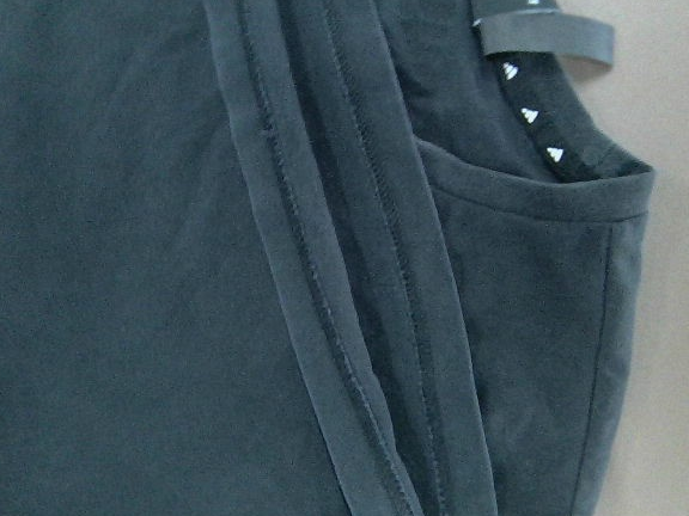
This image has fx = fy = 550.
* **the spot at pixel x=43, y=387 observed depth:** 24.4 centimeters
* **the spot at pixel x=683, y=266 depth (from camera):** 21.4 centimeters
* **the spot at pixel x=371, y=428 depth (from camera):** 22.4 centimeters
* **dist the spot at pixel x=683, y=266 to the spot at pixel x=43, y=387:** 27.2 centimeters
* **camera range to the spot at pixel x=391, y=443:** 22.2 centimeters
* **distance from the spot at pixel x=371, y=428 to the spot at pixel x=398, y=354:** 3.2 centimeters
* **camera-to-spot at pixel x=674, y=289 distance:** 21.4 centimeters
